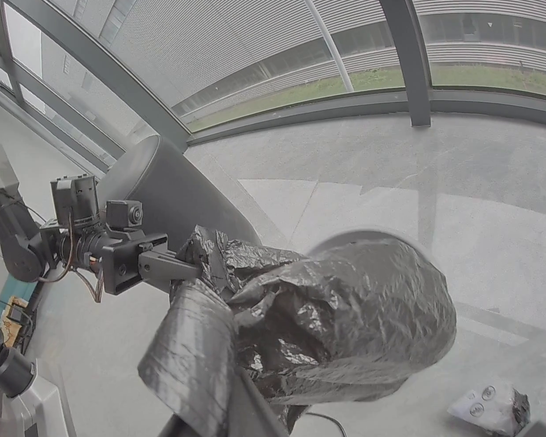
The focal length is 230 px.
Q: Distance of the point at (121, 246) from the lens? A rough figure will do.
A: 19 cm.
Q: Say which is more distant from the camera: the point at (121, 60) or the point at (332, 406).
A: The point at (121, 60).
Q: From the camera's viewpoint, is the point at (148, 420) closer in than the point at (113, 403)? Yes or no?
A: Yes.
Q: Depth-wise, which is further back, the point at (339, 157) or the point at (416, 217)?
A: The point at (339, 157).
Q: Estimate how far the point at (148, 420) lies from the point at (416, 217) in the physical scene. A rough figure will do.
A: 99 cm.
Q: What's the spatial distance between the point at (332, 406) and the point at (121, 60)? A rough figure will do.
A: 186 cm.
Q: Roughly how far is the point at (339, 157) from the point at (121, 246) in the actual scene? A rough figure will do.
A: 73 cm.
